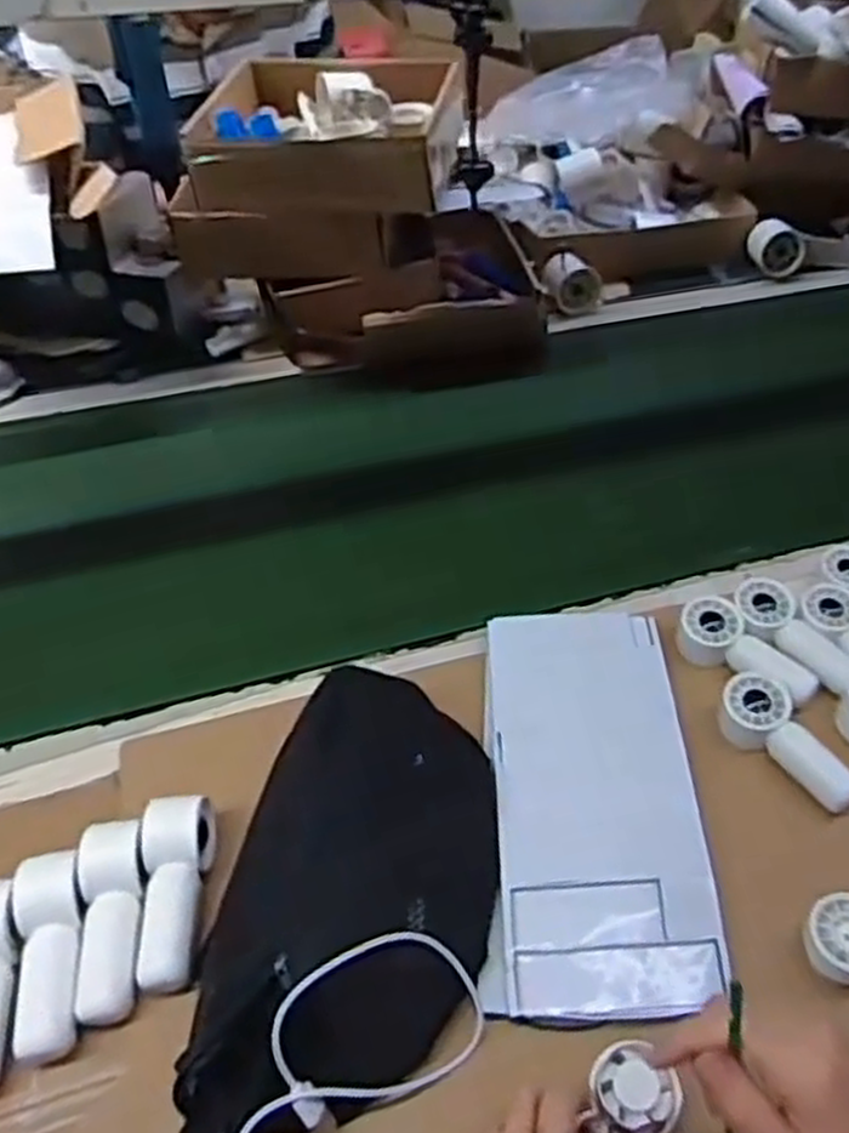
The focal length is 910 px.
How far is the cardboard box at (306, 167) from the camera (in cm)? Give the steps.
Edges: (181, 131), (459, 131)
True span ≈ 28.8 cm
Apparent span = 459 − 181 = 278 px
Distance = focal length × true span ÷ apparent span = 910 × 28.8 ÷ 278 = 94.3 cm
